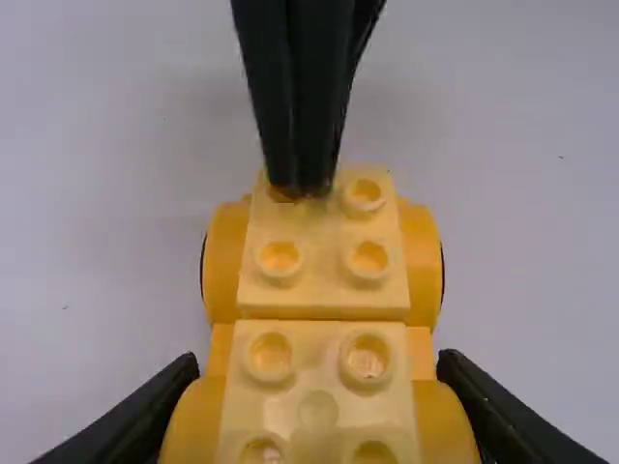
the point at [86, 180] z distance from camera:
0.140 m.
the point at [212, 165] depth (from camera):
0.144 m.
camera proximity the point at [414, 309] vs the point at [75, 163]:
The point at [414, 309].
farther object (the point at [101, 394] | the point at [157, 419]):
The point at [101, 394].
